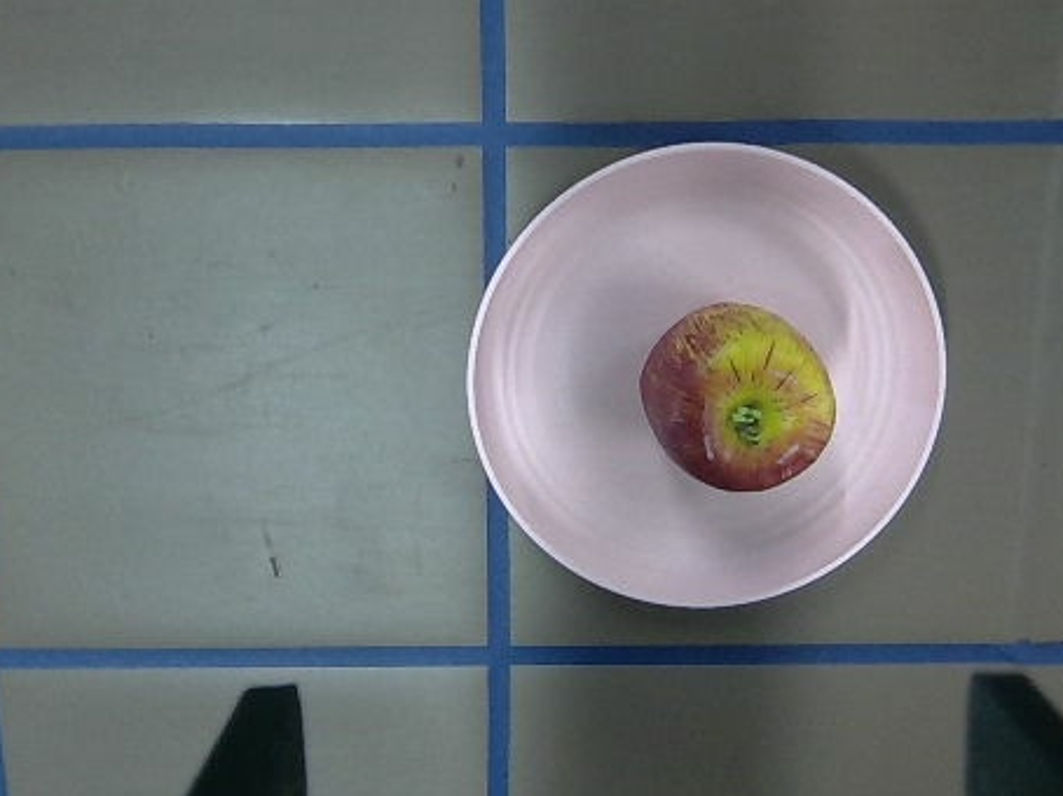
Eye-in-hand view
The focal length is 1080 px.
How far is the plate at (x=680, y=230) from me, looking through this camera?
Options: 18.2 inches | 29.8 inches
18.2 inches
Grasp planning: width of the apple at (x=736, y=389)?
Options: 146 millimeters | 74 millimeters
74 millimeters
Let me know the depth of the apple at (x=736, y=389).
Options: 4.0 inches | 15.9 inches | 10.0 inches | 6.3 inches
15.9 inches
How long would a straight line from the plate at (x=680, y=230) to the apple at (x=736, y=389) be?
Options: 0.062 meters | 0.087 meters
0.087 meters
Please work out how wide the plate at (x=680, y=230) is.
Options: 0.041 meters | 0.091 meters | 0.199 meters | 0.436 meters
0.199 meters
